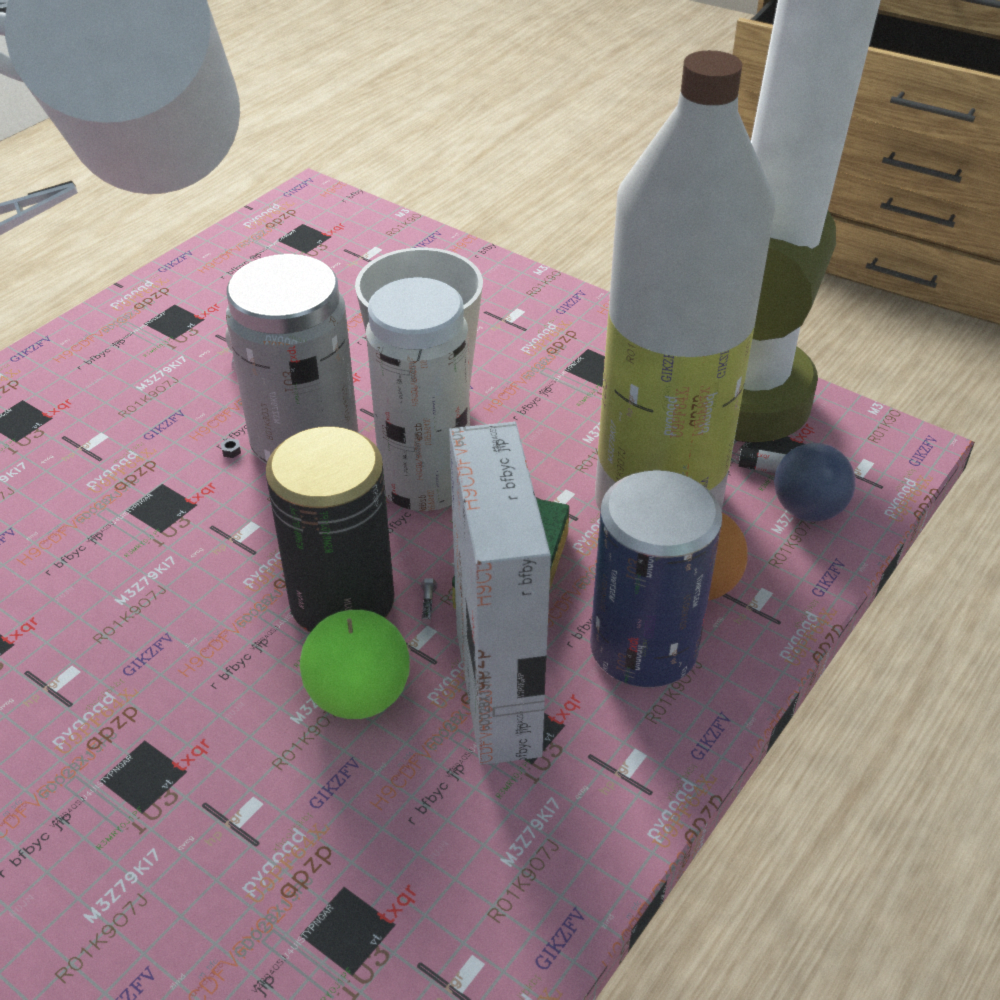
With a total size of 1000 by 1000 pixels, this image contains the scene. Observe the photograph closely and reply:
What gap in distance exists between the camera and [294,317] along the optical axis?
77.9cm

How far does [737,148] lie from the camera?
65.3 cm

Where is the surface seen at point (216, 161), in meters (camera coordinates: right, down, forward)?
(-0.146, -0.175, 0.639)

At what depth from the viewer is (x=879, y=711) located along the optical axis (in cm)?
176.5

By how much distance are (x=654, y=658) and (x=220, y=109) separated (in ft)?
1.237

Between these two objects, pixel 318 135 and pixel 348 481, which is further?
pixel 318 135

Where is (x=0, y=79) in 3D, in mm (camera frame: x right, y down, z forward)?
(-1157, -974, 2870)

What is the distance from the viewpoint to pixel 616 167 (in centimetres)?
285.8

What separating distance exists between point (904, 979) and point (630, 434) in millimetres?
1026

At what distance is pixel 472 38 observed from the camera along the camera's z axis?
10.989 feet

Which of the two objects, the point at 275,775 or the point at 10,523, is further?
the point at 10,523

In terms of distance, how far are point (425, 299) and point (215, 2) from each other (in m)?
3.140

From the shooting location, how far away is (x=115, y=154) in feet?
1.931

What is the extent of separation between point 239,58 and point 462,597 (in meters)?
2.922

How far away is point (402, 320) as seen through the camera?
2.436ft

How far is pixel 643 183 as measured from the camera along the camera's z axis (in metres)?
0.670

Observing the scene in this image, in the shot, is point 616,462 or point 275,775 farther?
point 616,462
